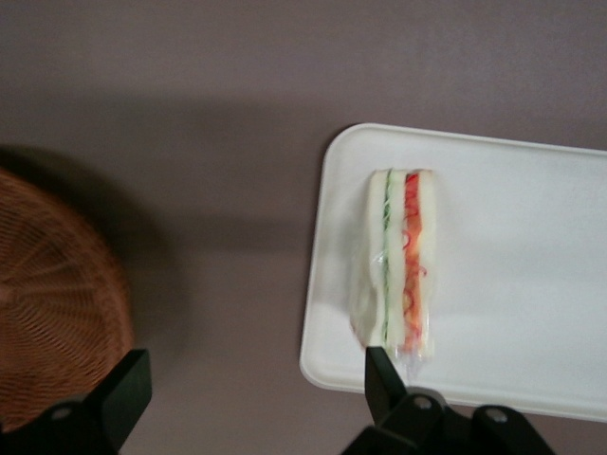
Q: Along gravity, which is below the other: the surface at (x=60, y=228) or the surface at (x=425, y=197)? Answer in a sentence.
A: Of the surface at (x=60, y=228) and the surface at (x=425, y=197), the surface at (x=425, y=197) is lower.
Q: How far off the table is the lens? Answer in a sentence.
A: The lens's height over the table is 0.304 m.
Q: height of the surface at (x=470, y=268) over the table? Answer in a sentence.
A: Measured up from the table, the surface at (x=470, y=268) is at 0.000 m.
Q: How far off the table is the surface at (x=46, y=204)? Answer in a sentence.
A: The surface at (x=46, y=204) is 0.056 m above the table.
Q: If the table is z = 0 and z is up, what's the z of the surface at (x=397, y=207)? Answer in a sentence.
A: Relative to the table, the height of the surface at (x=397, y=207) is 0.028 m.
